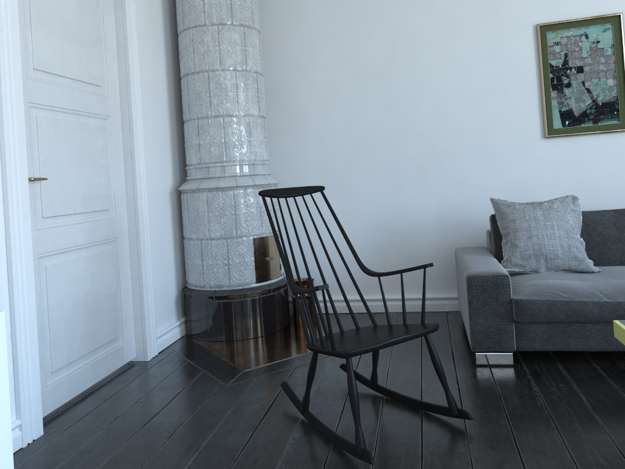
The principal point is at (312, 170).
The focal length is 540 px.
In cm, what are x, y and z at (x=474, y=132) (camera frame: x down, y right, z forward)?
(-27, 118, 392)

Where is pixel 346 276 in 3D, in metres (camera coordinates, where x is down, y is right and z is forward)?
(0.81, 0.26, 4.11)

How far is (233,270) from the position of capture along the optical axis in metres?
3.60

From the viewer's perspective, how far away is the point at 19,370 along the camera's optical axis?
2257mm

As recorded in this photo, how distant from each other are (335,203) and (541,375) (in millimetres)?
1918

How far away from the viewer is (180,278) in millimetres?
3831

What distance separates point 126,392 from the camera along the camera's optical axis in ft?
9.12

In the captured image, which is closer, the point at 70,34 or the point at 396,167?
the point at 70,34

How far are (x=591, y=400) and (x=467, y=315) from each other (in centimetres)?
73

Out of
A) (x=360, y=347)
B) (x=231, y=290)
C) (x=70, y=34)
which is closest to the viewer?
(x=360, y=347)

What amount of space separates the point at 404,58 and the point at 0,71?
2701mm

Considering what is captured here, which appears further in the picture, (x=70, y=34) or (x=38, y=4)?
(x=70, y=34)

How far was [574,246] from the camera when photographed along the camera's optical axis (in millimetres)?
3131

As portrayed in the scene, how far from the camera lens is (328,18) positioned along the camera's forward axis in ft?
13.6

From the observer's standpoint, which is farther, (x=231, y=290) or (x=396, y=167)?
(x=396, y=167)

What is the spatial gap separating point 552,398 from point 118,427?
1.93 m

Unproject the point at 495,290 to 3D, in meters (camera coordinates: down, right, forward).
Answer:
(0.63, 0.95, 2.79)

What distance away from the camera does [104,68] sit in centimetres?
318

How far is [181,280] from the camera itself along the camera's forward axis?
12.6ft

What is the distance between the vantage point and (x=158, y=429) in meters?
2.33

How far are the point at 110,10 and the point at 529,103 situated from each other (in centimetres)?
289

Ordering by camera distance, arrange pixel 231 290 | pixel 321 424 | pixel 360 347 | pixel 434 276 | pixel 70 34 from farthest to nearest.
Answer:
pixel 434 276
pixel 231 290
pixel 70 34
pixel 321 424
pixel 360 347

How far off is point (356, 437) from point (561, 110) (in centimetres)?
282
